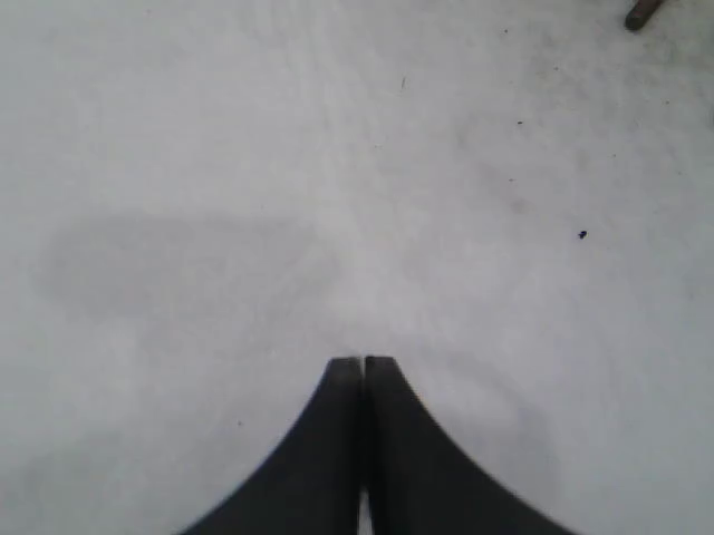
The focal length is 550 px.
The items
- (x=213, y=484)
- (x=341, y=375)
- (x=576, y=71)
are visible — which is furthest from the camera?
(x=576, y=71)

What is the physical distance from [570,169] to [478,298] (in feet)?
0.246

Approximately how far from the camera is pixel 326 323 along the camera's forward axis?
0.561ft

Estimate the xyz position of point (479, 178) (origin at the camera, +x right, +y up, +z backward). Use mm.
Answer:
(46, 25, -210)

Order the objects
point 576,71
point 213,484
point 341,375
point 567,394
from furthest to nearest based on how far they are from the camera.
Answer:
1. point 576,71
2. point 567,394
3. point 213,484
4. point 341,375

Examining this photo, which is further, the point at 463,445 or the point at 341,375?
the point at 463,445

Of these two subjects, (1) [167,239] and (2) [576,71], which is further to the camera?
(2) [576,71]

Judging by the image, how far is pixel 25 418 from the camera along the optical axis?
14.0 centimetres

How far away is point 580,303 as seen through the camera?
7.87 inches

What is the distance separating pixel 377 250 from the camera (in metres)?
0.186

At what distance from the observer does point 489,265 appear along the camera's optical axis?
196 mm

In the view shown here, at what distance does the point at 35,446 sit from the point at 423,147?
0.153 metres

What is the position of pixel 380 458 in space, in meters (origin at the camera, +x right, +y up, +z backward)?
(0.004, -0.033, -0.084)

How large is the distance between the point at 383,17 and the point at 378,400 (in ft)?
0.588

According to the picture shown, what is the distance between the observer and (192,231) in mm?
171

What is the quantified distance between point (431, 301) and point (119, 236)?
9.9 cm

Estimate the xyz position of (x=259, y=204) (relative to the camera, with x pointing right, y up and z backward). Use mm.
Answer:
(-32, 13, -181)

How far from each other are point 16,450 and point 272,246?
3.37 inches

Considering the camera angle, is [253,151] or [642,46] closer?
[253,151]

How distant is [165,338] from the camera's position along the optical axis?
157 millimetres

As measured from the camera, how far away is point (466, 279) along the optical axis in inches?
7.52

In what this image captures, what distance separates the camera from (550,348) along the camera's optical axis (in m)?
0.189

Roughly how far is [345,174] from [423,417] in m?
0.119
